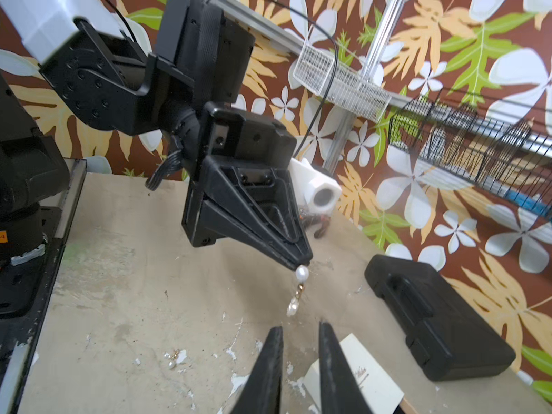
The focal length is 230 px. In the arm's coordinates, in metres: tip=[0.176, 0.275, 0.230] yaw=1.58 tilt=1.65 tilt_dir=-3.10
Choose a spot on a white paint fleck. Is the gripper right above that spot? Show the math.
White paint fleck: at (297, 384)
Spot straight below the gripper: below the image
Gap right in the image ≈ 0.075 m
Gap up in the image ≈ 0.129 m
Image right, in the arm's axes = (cos(yaw), sin(yaw)) = (cos(1.58), sin(1.58)) = (-0.009, 1.000)
Image up, in the arm's axes = (-sin(yaw), cos(yaw)) = (-1.000, -0.009)
Move = gap right × image right + gap up × image up = 0.075 × (-0.009, 1.000) + 0.129 × (-1.000, -0.009) = (-0.130, 0.074) m
Target = tip + move = (0.176, 0.275) + (-0.130, 0.074) = (0.046, 0.349) m
Length of the move = √((-0.130)² + 0.074²) = 0.150 m
Lined up (within 0.02 m)? 0.150 ≥ 0.02, so no
